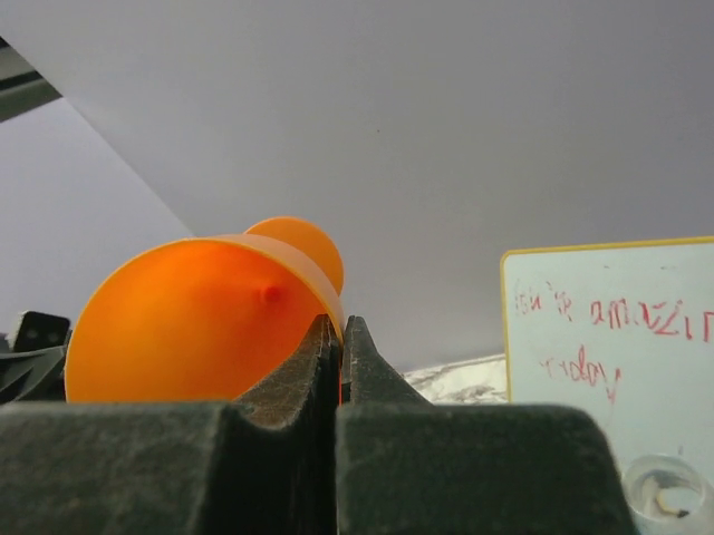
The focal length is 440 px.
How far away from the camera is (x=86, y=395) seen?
0.444 feet

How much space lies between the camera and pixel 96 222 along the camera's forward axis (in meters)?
0.875

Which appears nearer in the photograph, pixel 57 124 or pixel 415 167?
pixel 415 167

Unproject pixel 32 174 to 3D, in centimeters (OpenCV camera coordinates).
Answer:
(-62.1, -18.3, 81.9)

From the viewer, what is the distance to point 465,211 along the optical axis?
696 millimetres

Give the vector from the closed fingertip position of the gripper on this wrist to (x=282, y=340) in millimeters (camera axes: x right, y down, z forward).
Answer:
(-27, 10, 36)

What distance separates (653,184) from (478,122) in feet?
0.792

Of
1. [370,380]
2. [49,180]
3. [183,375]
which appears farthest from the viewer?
[49,180]

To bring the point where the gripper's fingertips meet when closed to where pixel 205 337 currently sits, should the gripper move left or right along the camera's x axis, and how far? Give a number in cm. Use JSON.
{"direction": "left", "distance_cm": 5.5}

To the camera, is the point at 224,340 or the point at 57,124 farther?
the point at 57,124

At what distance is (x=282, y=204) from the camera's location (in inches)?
33.15

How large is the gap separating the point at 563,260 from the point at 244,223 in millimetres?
624

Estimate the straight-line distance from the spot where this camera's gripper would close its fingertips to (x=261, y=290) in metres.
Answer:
0.052

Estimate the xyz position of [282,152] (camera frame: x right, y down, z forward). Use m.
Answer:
(-0.135, -0.206, 0.758)

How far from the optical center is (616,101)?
521 millimetres

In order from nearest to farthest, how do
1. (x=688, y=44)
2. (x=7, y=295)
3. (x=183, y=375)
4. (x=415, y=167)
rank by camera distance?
(x=183, y=375)
(x=688, y=44)
(x=415, y=167)
(x=7, y=295)

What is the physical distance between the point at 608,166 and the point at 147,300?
59.9 cm

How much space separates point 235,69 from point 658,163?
0.620 m

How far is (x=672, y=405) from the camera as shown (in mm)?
459

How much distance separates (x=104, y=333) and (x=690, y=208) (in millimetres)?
675

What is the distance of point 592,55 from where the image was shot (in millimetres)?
499

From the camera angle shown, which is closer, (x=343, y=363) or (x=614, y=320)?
(x=343, y=363)

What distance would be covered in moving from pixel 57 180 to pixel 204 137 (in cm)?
31.3

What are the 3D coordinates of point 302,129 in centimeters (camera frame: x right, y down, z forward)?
(-9.4, -23.0, 71.3)

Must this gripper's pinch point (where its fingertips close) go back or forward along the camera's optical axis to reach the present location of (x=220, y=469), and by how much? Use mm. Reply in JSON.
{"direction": "back", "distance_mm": 114}

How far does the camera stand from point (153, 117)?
82.9 centimetres

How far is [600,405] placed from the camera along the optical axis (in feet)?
1.752
